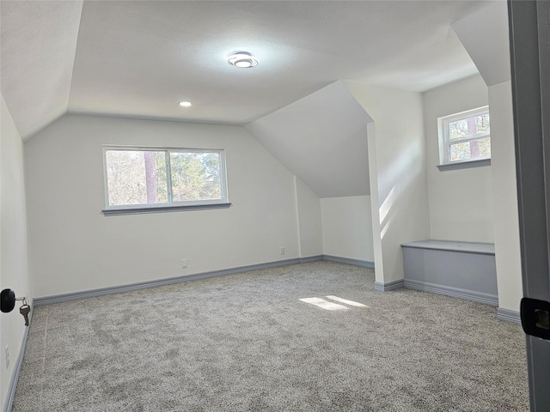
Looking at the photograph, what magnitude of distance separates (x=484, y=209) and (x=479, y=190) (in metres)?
0.21

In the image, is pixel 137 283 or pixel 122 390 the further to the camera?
pixel 137 283

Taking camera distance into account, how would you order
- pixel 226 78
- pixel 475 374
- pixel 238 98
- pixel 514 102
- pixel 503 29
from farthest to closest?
pixel 238 98, pixel 226 78, pixel 503 29, pixel 475 374, pixel 514 102

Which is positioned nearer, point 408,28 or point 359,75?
point 408,28

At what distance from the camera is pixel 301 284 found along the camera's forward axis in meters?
4.55

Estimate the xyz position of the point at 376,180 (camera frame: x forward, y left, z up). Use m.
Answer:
(3.96, -1.12, 0.28)

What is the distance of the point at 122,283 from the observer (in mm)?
4684

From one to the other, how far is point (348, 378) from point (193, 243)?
3.54 metres

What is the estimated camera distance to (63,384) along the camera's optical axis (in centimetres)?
224

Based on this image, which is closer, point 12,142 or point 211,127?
point 12,142

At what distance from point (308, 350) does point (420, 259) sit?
206cm

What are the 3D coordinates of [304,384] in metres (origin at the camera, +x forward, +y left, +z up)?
(2.06, -0.17, -1.03)

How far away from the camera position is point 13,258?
2572mm

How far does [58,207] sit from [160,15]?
3.07m

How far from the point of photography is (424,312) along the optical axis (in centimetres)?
324

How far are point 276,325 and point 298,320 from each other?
22 centimetres

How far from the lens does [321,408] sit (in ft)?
5.95

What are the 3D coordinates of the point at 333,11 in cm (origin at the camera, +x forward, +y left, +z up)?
(231, -37, 125)

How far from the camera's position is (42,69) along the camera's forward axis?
7.82 ft

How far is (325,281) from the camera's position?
4609 millimetres

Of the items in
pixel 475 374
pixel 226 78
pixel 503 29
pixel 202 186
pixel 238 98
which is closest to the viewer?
pixel 475 374

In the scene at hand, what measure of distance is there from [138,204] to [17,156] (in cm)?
168

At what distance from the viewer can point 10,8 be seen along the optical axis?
5.03ft
